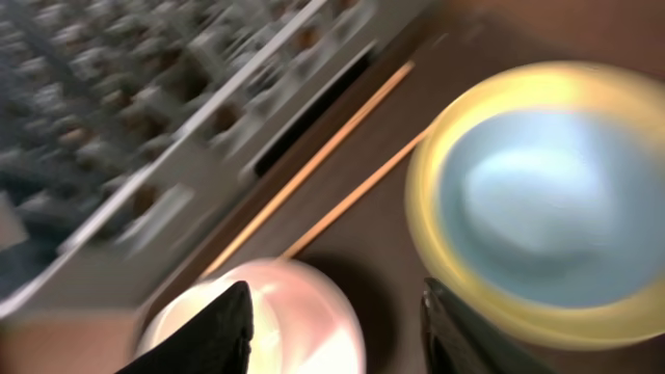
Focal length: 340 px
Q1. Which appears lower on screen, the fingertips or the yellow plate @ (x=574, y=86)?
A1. The fingertips.

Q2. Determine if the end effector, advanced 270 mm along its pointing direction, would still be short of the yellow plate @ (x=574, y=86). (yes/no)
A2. No.

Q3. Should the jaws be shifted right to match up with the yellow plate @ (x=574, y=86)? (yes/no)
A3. Yes.

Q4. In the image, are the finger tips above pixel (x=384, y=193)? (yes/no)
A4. No.

